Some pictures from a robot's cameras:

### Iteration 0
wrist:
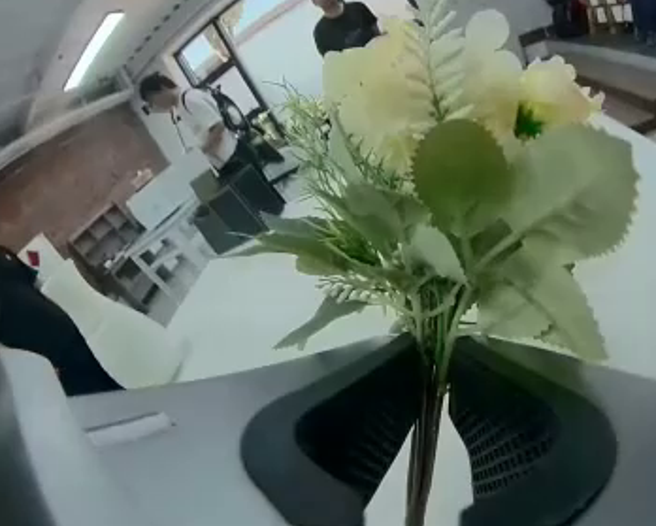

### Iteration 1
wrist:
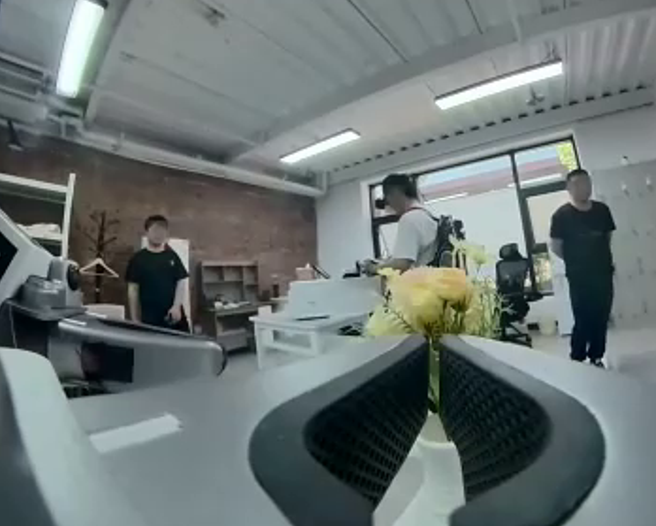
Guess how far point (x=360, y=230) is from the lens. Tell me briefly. I'd say 4.63 metres.
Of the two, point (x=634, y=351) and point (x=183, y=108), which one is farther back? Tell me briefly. The farther one is point (x=183, y=108).
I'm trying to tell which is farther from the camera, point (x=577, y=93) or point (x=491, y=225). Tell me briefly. Point (x=491, y=225) lies farther out.
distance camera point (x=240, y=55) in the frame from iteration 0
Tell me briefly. I'd estimate 3.54 metres.
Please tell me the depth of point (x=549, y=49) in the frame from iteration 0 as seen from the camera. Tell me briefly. The depth is 1.92 metres.
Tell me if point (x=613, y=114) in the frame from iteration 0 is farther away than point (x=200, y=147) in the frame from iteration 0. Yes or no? no
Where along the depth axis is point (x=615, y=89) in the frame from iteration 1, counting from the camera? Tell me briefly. Close to 1.76 metres.
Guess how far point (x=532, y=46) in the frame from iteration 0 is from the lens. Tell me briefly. Roughly 2.04 metres.
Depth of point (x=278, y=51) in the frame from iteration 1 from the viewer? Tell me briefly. 2.03 metres, roughly.
